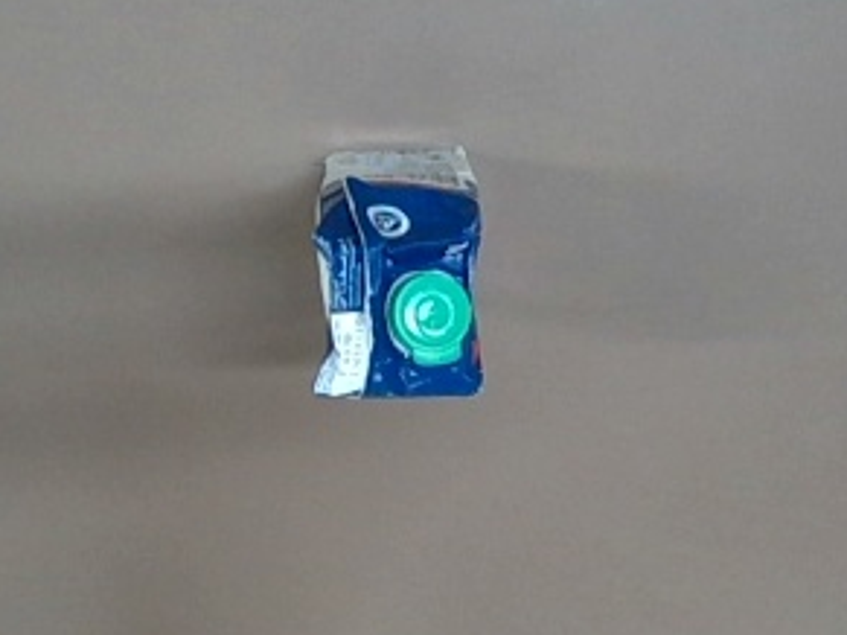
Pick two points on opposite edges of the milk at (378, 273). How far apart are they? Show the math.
Physical span ≈ 5.9 cm
Endpoints: (321, 273), (472, 273)
Span in the image = 472 - 321 = 151 px
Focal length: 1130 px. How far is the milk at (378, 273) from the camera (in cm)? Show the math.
Depth = focal length × physical span / span in the image = 1130 × 5.9 / 151 = 44.2 cm
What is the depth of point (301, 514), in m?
0.666
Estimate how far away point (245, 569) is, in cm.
67.4
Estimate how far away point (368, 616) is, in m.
0.682
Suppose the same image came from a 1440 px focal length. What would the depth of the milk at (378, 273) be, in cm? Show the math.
Depth = focal length × physical span / span in the image = 1440 × 5.9 / 151 = 56.3 cm
